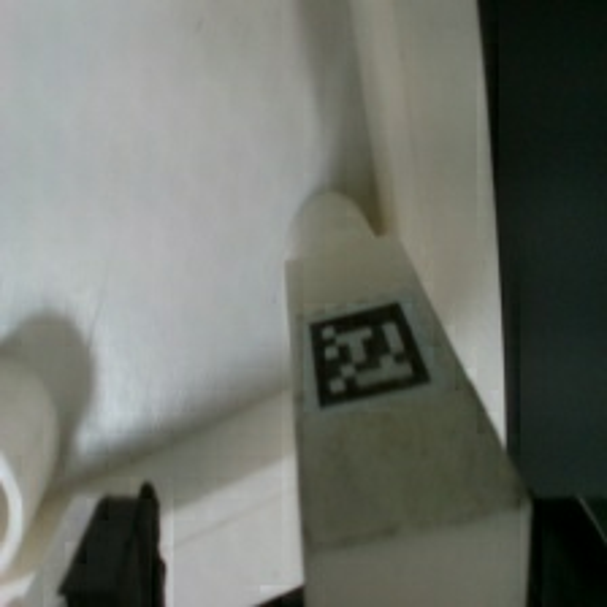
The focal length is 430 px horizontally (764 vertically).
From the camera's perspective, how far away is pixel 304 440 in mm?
73

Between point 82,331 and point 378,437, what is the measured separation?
4.49 inches

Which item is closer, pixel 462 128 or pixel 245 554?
pixel 462 128

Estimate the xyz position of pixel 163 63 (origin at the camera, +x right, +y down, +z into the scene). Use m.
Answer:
(-0.044, -0.040, 0.130)

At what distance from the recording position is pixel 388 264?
106 millimetres

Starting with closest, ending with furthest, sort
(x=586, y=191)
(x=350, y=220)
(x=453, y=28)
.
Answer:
(x=453, y=28)
(x=350, y=220)
(x=586, y=191)

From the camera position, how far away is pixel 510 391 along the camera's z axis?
16.6 centimetres

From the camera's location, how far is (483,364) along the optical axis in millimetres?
131

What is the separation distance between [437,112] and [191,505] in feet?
0.318

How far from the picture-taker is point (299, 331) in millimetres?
94

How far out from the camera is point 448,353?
8.1cm

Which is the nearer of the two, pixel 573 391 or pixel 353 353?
pixel 353 353

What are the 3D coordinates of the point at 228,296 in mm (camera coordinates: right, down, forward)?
(-27, 0, 147)

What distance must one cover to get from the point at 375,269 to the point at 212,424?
7.7 centimetres

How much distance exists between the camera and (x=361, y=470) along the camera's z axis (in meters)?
0.067

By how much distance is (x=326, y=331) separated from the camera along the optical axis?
0.301 ft

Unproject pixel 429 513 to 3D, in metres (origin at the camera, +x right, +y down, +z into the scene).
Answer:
(0.017, 0.017, 0.060)

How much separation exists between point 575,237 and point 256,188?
0.381 feet

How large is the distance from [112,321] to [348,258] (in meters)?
0.083

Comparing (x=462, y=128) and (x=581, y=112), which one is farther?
(x=581, y=112)

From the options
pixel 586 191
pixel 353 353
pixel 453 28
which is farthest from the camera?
pixel 586 191

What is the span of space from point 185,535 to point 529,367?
13.0 centimetres

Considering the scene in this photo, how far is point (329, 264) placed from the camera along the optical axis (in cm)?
11.1
